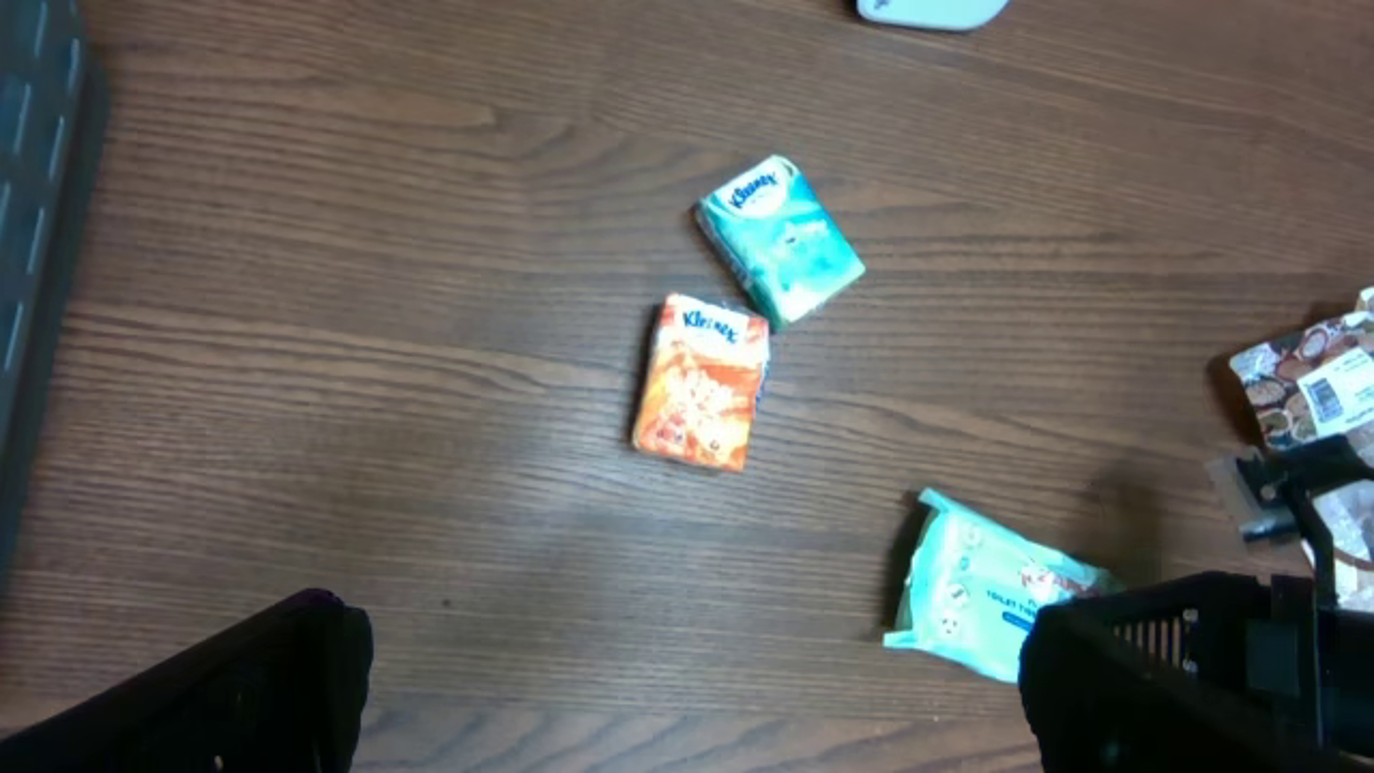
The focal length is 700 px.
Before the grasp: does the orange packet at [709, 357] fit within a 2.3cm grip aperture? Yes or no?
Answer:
No
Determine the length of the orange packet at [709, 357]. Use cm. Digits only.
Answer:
7.2
